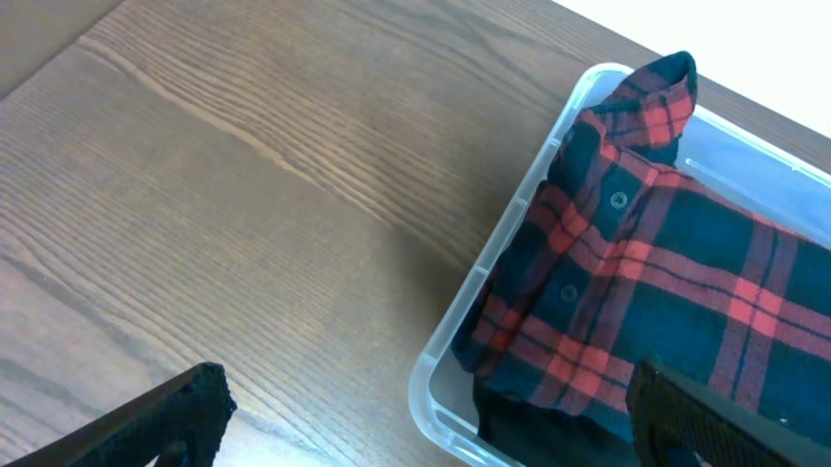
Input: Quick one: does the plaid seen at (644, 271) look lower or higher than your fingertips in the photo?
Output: The plaid seen at (644, 271) is higher in the photo.
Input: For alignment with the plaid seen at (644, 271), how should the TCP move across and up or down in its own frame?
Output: Go 13.9 cm to the right and 6.1 cm down.
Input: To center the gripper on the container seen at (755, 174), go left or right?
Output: Right for the container seen at (755, 174).
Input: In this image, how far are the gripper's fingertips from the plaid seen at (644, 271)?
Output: About 21.4 cm.
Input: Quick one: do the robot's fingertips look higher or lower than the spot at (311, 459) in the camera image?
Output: The robot's fingertips are higher in the camera image.
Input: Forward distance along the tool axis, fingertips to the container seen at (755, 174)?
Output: Close to 21.5 cm.
